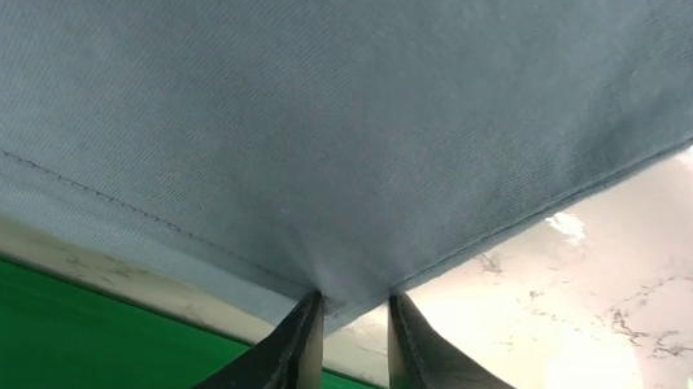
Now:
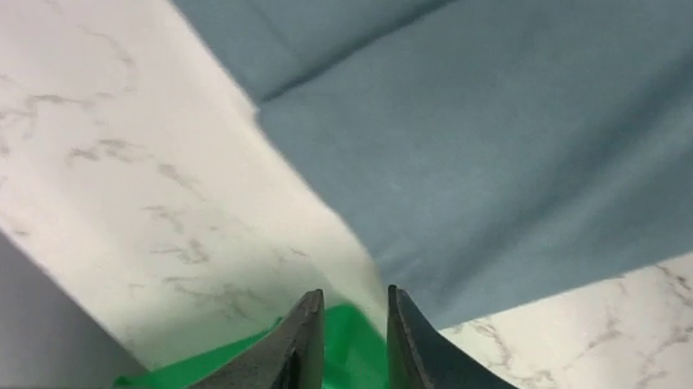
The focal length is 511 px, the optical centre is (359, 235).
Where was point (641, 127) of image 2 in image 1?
out of view
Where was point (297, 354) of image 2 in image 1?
on the gripper
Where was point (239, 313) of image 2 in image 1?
out of view
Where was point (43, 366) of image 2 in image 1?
out of view
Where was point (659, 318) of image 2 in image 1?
out of view
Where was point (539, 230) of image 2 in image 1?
out of view
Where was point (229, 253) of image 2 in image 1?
out of view
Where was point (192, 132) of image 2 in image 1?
out of view
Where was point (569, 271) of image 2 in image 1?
out of view
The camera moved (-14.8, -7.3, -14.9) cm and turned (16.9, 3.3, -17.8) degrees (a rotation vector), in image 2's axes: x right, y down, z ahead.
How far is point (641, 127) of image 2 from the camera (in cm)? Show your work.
In image 1: out of view, so can't triangulate
Estimated depth ~ 17.4 cm
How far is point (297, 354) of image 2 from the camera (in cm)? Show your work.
In image 1: it moves with the camera, so can't triangulate
Estimated depth ~ 9.6 cm
